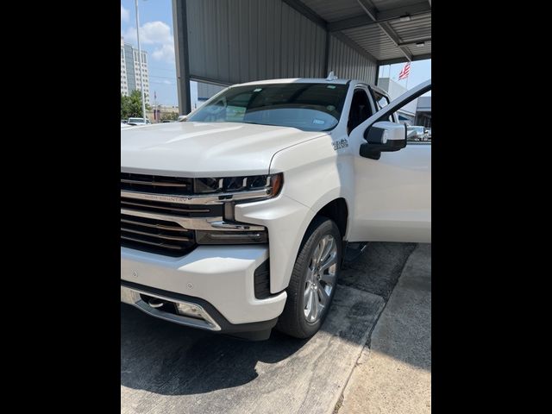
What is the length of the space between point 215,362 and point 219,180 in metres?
1.24

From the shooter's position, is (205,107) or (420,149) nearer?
(420,149)

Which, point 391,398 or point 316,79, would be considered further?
point 316,79

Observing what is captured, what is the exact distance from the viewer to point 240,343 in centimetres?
242

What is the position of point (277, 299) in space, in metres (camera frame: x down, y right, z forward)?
(0.51, 0.01, 1.89)

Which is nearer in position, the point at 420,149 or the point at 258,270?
the point at 258,270

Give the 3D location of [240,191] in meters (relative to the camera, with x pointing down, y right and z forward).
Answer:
(-0.08, -0.18, 1.76)

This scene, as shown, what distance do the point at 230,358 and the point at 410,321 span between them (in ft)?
4.77

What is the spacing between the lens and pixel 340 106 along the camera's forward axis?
2988 millimetres

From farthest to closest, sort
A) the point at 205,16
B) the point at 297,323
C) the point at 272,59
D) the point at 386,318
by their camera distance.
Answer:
the point at 272,59 → the point at 205,16 → the point at 386,318 → the point at 297,323

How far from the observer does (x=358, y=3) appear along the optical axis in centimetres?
1022

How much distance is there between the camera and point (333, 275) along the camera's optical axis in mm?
2643

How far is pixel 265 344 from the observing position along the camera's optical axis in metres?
2.40

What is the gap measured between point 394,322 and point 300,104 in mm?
2003

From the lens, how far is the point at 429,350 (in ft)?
7.93

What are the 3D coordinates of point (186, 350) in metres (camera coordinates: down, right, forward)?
(0.97, -0.60, 2.33)

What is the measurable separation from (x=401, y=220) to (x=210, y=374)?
1.93 m

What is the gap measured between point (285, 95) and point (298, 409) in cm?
262

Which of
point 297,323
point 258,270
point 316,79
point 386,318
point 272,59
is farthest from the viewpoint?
point 272,59

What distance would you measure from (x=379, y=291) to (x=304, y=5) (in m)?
10.4

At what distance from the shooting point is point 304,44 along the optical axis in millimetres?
11469

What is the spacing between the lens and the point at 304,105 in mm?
3078

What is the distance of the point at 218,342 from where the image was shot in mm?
2410
